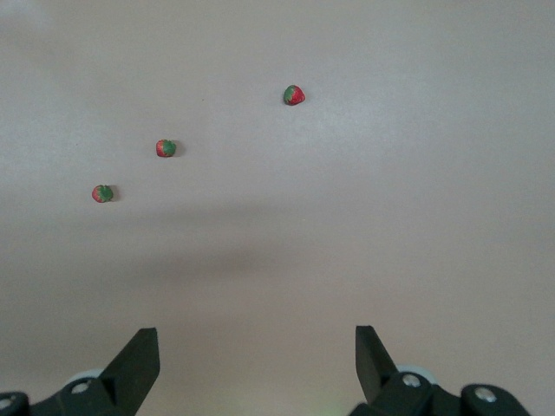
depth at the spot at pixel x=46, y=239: 63.9 cm.
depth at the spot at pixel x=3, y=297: 66.0 cm.
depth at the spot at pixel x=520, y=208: 61.1 cm.
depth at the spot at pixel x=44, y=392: 69.2 cm.
